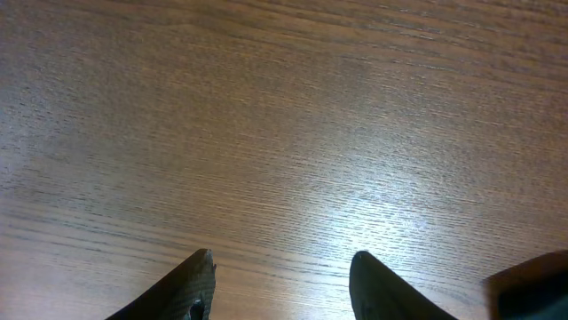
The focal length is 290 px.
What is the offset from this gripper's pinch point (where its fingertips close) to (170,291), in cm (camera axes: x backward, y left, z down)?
(3.0, 2.5, -0.5)

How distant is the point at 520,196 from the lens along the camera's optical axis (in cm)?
18.2

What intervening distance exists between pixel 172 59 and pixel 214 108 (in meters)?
0.033

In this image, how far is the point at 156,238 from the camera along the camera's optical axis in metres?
0.211

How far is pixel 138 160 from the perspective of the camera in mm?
181

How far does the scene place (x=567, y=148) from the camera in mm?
166

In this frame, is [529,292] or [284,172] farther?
[529,292]

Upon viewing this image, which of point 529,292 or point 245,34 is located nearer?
point 245,34

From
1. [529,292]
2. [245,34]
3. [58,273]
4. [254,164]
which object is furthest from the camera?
[58,273]

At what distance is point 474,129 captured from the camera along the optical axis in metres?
0.162

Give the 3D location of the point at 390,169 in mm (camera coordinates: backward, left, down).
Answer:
(-176, -66, 6)

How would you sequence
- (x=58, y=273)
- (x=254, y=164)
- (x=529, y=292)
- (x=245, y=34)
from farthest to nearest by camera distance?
(x=58, y=273), (x=529, y=292), (x=254, y=164), (x=245, y=34)

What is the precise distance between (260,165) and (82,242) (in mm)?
154

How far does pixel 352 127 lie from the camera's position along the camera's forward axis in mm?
165

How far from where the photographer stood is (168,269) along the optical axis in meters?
0.225

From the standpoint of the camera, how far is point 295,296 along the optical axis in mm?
234

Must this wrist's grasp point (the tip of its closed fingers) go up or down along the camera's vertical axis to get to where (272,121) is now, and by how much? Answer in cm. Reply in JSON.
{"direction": "up", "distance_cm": 5.6}

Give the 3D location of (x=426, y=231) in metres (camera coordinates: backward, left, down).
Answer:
(-0.198, -0.100, 0.050)

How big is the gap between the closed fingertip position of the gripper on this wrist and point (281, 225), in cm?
10.6

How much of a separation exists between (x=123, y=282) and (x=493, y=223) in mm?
282

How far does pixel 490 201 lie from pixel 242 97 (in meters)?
0.170

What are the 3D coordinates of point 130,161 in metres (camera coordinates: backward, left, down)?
(-0.182, 0.096, 0.001)

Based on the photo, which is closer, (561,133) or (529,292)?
(561,133)

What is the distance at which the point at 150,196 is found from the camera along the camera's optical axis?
0.194 metres

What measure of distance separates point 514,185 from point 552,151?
0.027m

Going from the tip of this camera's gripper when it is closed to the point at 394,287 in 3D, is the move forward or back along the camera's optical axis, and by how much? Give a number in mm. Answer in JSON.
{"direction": "back", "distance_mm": 28}

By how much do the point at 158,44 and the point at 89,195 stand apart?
11.7 centimetres
